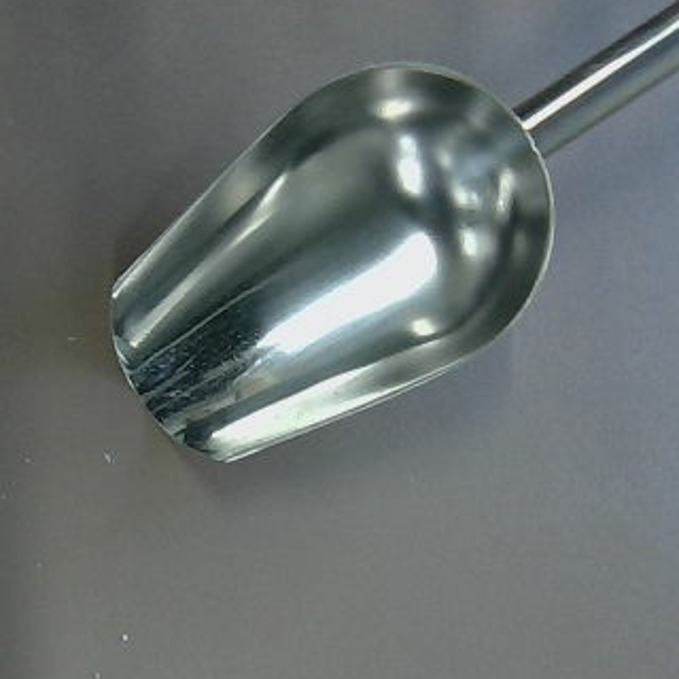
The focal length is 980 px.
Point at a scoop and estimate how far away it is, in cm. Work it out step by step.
Location: (338, 255)
Opposite edges: (388, 64), (538, 279)
Apparent size = sqrt((538 - 388)^2 + (279 - 64)^2) = 262 px
Actual size: about 8.1 cm
Depth = focal length * actual size / apparent size = 980 * 8.1 / 262 = 30.3 cm
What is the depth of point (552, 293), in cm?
34.8
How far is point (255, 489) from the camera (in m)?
0.344
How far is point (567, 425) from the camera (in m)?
0.349
